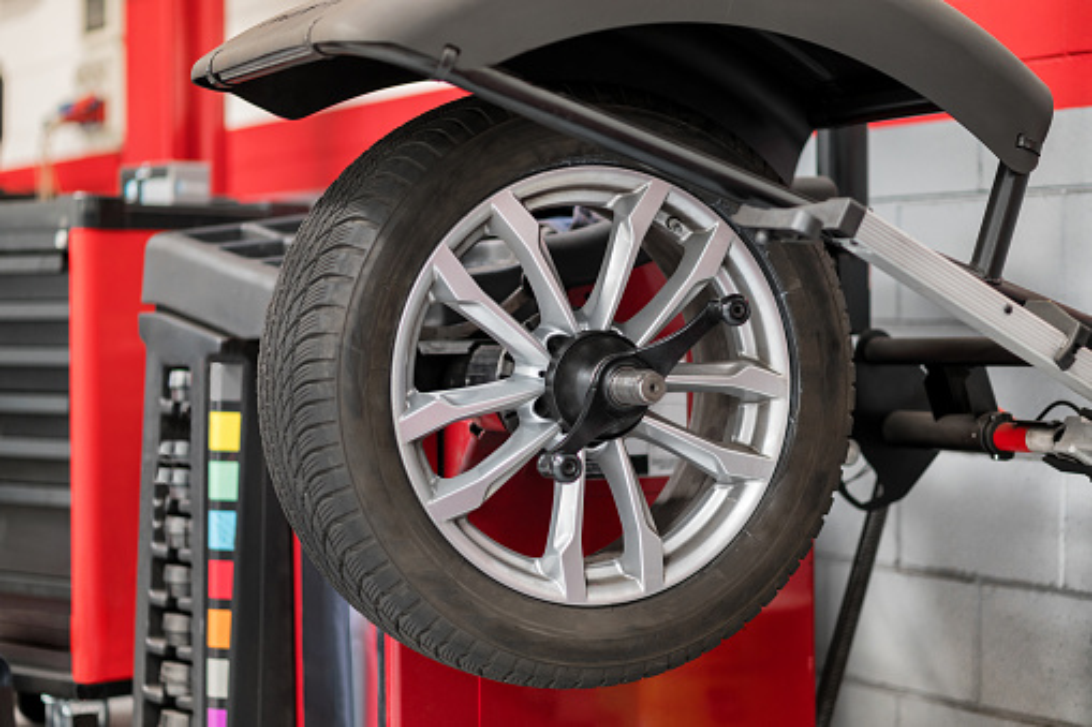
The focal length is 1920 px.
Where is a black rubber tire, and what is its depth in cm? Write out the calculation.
Location: (363, 444)
Opposite edges: (294, 247), (758, 612)
Span in pixels = sqrt((758 - 294)^2 + (612 - 247)^2) = 590 px
Real span: about 59.8 cm
Depth = focal length * real span / span in pixels = 1920 * 59.8 / 590 = 194.6 cm
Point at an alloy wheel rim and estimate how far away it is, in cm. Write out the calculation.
Location: (704, 380)
Opposite edges: (580, 170), (623, 599)
Span in pixels = sqrt((623 - 580)^2 + (599 - 170)^2) = 431 px
Real span: about 46.4 cm
Depth = focal length * real span / span in pixels = 1920 * 46.4 / 431 = 206.7 cm
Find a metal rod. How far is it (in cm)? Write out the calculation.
Location: (621, 138)
Opposite edges: (453, 73), (805, 202)
Span in pixels = sqrt((805 - 453)^2 + (202 - 73)^2) = 375 px
Real span: about 37.0 cm
Depth = focal length * real span / span in pixels = 1920 * 37.0 / 375 = 189.4 cm
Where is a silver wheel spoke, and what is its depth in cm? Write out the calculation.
Location: (633, 520)
Opposite edges: (612, 442), (653, 592)
Span in pixels = sqrt((653 - 612)^2 + (592 - 442)^2) = 156 px
Real span: about 16.8 cm
Depth = focal length * real span / span in pixels = 1920 * 16.8 / 156 = 206.8 cm
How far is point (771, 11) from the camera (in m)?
1.97
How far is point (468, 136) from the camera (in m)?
1.96
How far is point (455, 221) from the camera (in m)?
1.95
